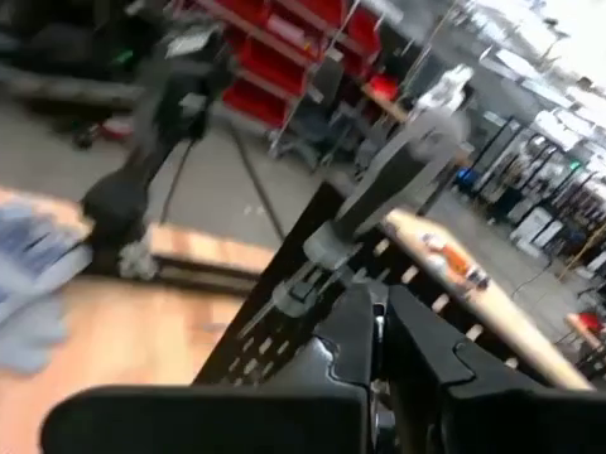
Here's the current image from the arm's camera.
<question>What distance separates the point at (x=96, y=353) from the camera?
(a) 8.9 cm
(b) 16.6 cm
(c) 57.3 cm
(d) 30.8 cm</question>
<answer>(c)</answer>
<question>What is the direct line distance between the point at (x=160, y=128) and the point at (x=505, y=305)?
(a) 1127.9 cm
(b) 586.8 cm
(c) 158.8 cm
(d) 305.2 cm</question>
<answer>(c)</answer>
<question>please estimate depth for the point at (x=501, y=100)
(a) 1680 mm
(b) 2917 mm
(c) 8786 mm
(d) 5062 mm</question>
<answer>(d)</answer>
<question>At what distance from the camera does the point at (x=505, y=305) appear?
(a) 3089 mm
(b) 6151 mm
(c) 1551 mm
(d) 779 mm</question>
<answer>(c)</answer>
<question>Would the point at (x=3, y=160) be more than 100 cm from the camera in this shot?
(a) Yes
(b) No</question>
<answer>(a)</answer>
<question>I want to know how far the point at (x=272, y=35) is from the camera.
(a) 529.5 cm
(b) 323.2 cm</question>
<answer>(b)</answer>
